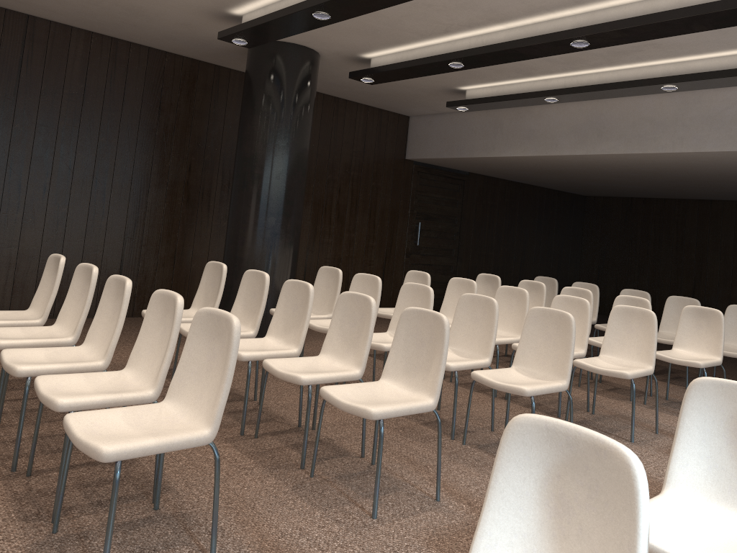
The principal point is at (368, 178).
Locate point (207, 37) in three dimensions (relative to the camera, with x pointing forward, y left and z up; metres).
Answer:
(6.77, 1.73, 1.52)

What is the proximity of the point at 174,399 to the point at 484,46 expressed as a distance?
13.1ft

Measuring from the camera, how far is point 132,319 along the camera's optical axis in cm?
718

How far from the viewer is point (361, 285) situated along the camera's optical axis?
5.63 meters

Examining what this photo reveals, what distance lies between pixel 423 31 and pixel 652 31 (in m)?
2.01

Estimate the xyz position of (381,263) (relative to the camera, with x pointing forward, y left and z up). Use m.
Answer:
(9.81, -0.20, -1.31)

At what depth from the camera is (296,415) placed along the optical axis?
14.0 ft

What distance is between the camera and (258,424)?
3.74 metres

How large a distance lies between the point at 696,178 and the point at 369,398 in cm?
741

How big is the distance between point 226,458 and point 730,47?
5.11 meters

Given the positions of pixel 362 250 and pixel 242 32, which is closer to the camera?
pixel 242 32

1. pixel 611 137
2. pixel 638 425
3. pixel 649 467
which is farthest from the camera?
pixel 611 137

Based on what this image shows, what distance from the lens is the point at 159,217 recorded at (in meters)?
7.50

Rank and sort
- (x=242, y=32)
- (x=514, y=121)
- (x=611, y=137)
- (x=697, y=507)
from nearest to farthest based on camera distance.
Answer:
(x=697, y=507), (x=242, y=32), (x=611, y=137), (x=514, y=121)

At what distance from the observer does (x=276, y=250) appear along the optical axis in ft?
21.4

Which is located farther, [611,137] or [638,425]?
[611,137]

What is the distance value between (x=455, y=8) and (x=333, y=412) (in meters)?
3.26

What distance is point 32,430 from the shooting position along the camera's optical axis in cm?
351

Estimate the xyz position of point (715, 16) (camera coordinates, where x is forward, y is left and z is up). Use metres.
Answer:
(4.18, -2.30, 1.07)

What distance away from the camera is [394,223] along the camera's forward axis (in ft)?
32.8

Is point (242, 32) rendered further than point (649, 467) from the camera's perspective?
Yes

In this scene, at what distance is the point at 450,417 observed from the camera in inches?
180

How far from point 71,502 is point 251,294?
2.20 m
